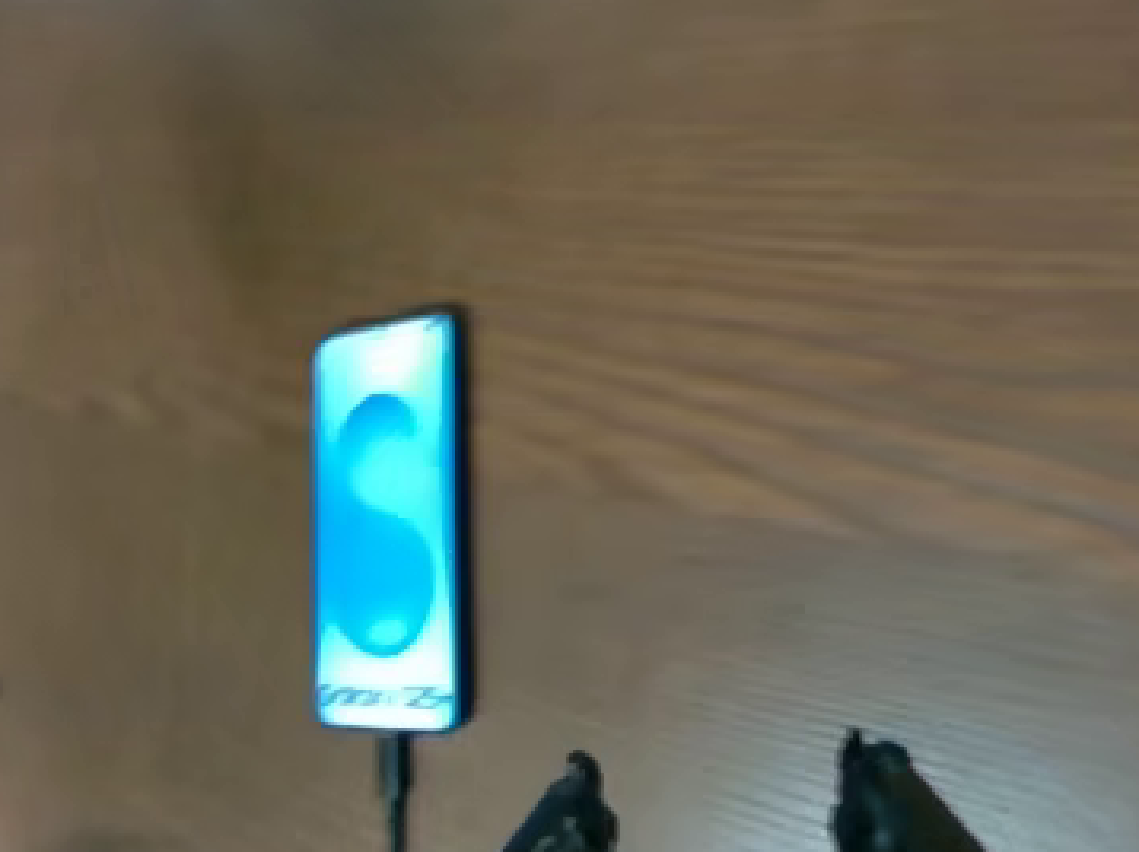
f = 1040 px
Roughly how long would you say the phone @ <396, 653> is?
about 15.7 cm
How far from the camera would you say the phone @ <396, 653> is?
about 39.0 cm
